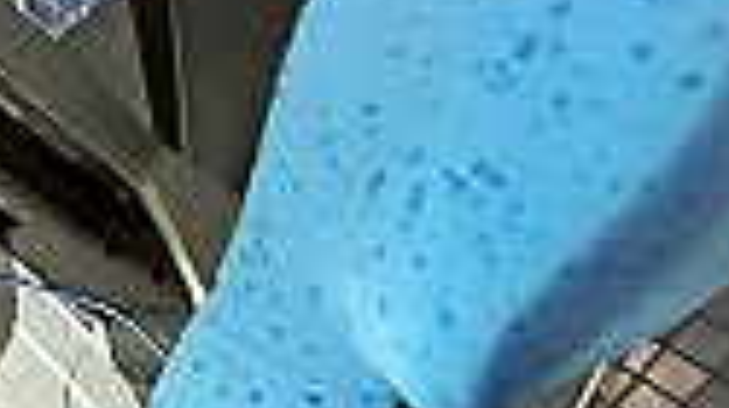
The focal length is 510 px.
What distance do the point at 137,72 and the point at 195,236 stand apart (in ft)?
0.822

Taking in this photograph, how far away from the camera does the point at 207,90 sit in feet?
1.515

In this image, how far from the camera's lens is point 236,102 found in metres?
0.439

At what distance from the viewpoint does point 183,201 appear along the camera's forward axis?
0.967ft

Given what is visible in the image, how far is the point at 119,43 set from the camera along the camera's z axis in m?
0.476

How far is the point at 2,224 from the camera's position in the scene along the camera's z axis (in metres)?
0.286

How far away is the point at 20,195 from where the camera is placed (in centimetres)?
26.2

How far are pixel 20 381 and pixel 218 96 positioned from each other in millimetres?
868

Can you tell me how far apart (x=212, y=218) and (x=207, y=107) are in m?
0.192

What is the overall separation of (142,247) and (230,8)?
25.6cm

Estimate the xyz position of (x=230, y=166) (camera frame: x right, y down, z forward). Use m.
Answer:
(-0.120, -0.034, 0.450)

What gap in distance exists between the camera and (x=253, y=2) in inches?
17.00

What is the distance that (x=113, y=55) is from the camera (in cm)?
48.1

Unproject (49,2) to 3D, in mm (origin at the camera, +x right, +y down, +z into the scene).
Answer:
(-648, -414, 1012)

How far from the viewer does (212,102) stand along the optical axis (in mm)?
458

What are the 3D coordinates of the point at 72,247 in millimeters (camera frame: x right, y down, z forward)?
(-167, 25, 285)
